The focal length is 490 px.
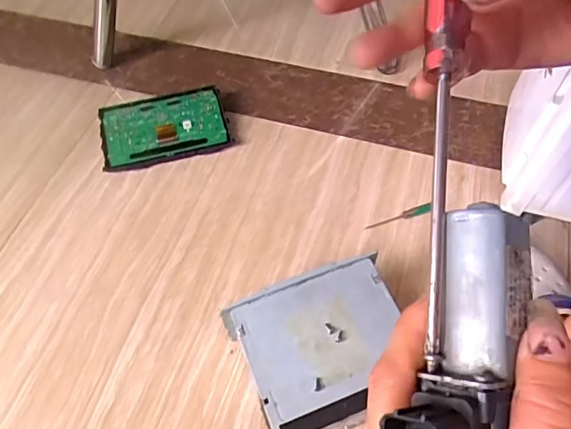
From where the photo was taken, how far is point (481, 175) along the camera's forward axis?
743 millimetres

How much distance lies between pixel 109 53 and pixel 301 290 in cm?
51.9

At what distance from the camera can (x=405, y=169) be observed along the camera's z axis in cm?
74.4

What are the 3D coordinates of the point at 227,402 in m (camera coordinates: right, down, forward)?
(-0.066, 0.215, 0.563)

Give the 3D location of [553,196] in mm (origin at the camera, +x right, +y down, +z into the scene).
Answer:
(351, -24, 645)

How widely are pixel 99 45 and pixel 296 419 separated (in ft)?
2.081

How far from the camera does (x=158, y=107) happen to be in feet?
2.467

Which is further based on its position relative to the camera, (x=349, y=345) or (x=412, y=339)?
(x=349, y=345)

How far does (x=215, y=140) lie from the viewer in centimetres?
74.2

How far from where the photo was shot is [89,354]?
1.970 feet

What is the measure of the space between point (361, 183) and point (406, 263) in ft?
0.447

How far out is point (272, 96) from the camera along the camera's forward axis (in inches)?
30.93

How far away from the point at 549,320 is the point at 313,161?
0.588 metres

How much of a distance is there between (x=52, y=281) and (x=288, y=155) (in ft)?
1.239

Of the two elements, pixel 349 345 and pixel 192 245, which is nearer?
pixel 349 345

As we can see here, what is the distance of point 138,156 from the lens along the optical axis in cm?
73.5

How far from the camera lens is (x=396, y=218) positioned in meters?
0.700

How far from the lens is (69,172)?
75.3cm

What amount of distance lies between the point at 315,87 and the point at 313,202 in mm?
202

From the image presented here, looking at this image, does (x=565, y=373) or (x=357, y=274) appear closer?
(x=565, y=373)

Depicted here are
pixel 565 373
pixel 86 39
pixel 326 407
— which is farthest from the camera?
pixel 86 39

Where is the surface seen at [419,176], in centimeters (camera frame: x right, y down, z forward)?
(19.9, -5.7, 73.4)

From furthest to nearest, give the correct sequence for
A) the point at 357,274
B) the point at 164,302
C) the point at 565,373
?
the point at 164,302 > the point at 357,274 > the point at 565,373
